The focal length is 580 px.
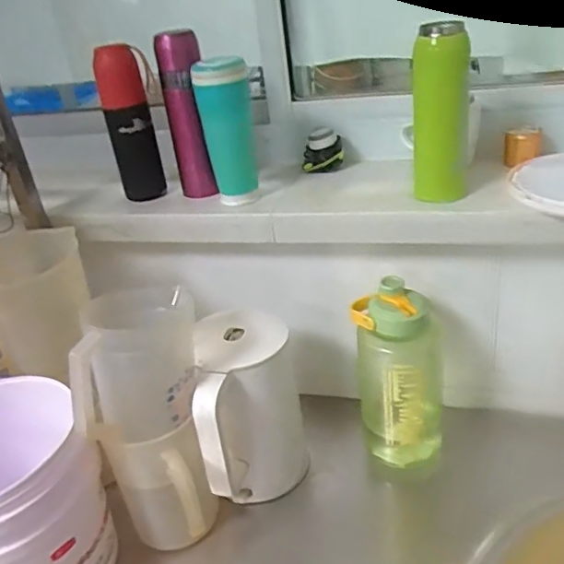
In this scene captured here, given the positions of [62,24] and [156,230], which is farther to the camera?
[62,24]

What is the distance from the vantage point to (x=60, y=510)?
625 millimetres

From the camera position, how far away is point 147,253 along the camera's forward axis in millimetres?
858

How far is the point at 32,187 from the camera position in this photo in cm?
89.9

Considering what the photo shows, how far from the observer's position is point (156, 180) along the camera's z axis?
92.8 centimetres

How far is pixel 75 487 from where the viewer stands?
0.635 m

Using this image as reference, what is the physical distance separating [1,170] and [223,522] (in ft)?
1.928

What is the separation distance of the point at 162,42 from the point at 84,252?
0.320 meters

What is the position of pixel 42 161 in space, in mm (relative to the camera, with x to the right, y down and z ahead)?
(-375, -189, 905)

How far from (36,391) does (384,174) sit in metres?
0.575

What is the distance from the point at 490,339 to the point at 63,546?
2.037ft

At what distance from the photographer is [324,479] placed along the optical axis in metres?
0.862

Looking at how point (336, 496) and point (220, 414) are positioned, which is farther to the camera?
point (336, 496)

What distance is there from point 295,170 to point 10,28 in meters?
0.597

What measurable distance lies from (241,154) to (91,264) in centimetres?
28.0

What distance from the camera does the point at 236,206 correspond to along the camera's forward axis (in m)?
0.838

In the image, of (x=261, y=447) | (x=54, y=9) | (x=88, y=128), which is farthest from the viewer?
(x=54, y=9)

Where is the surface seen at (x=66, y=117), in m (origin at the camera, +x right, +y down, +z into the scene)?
(-0.347, -0.265, 0.930)

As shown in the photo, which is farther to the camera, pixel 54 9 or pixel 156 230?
pixel 54 9

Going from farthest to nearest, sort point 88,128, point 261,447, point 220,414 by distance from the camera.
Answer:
point 88,128
point 261,447
point 220,414

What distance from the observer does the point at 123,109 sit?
0.844 m

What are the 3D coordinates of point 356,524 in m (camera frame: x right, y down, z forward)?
(0.113, 0.369, 0.877)

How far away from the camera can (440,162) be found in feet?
2.414
